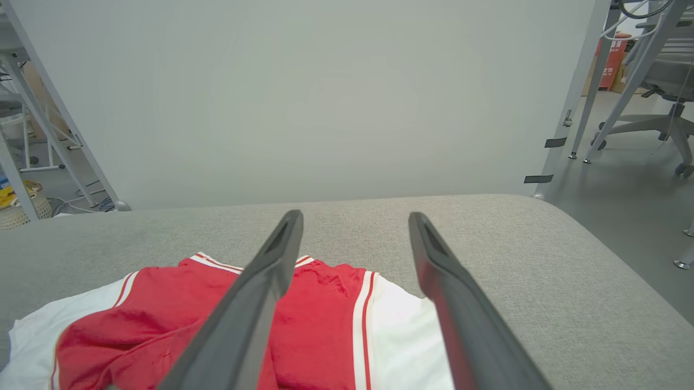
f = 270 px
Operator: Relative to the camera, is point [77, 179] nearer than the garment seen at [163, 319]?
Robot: no
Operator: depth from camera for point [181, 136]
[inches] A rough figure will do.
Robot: Approximately 26 in.
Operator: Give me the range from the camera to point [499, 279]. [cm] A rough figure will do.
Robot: About 30 cm from the camera.
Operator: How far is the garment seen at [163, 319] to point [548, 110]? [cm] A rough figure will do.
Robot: They're about 74 cm apart.
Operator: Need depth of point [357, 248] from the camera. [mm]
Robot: 355 mm or so.
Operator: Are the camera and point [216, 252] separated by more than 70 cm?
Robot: no
